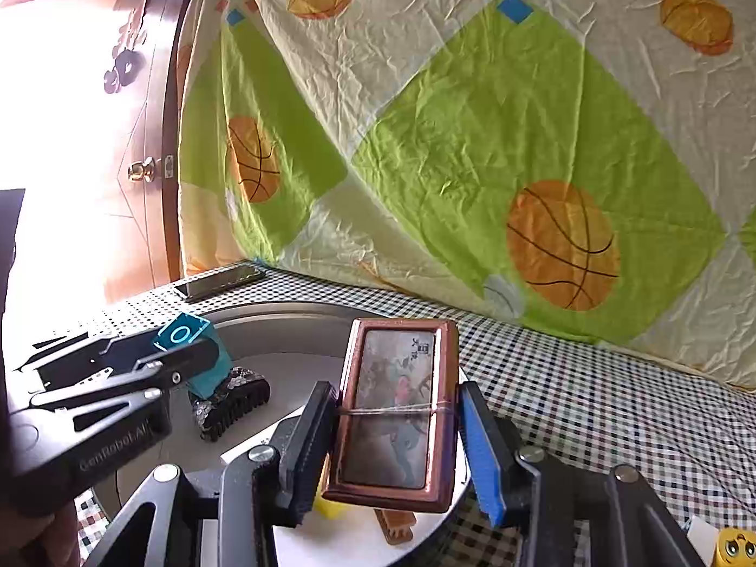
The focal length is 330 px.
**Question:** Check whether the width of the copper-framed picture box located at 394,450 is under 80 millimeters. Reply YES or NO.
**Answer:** YES

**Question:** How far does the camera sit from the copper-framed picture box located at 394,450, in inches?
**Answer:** about 3.9 inches

